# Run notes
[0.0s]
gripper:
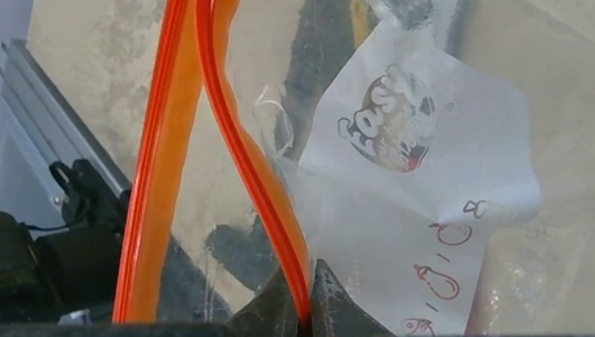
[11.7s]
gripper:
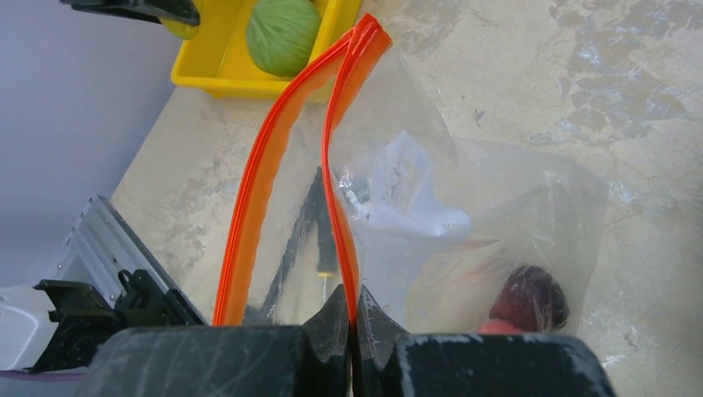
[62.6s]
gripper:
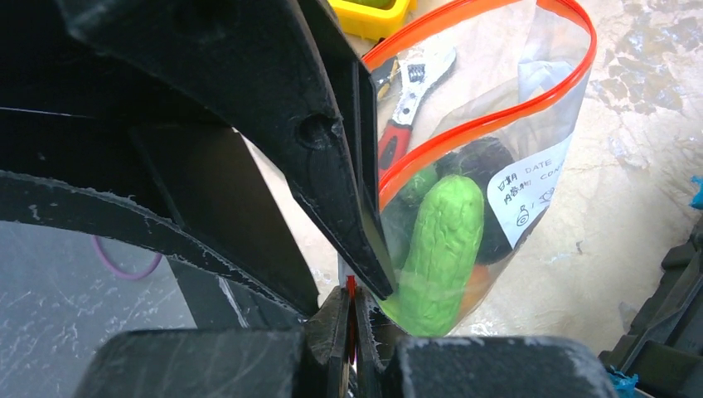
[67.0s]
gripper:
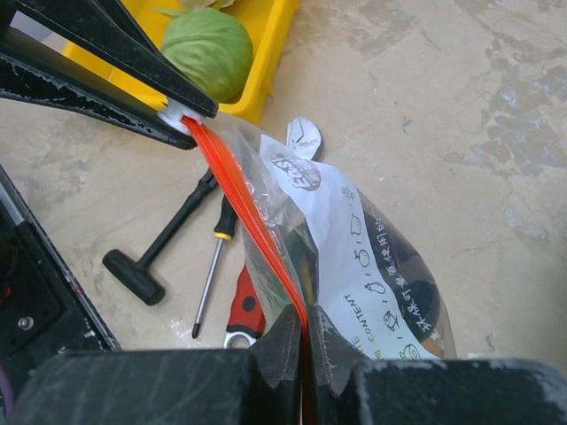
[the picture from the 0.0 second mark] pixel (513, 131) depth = 24 cm
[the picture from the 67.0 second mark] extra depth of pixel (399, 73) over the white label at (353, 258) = 26 cm
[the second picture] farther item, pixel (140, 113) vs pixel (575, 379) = pixel (140, 113)
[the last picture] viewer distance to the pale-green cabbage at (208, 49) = 39 cm
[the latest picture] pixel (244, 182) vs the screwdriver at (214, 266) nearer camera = pixel (244, 182)
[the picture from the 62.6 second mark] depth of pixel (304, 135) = 7 cm
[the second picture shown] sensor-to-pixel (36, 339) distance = 32 cm
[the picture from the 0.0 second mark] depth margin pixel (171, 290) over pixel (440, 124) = 19 cm
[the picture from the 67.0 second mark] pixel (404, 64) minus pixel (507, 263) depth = 9 cm
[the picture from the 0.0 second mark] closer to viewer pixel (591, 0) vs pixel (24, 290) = pixel (591, 0)
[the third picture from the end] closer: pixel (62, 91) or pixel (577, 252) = pixel (577, 252)
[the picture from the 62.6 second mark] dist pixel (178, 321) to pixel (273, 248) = 34 cm
